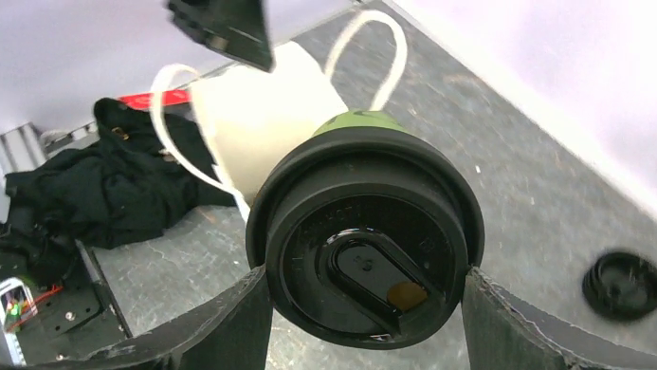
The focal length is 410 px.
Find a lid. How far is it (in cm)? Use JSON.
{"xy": [624, 285], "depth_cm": 52.6}
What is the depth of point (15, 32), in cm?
61.4
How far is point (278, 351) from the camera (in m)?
0.529
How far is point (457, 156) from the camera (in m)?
0.678
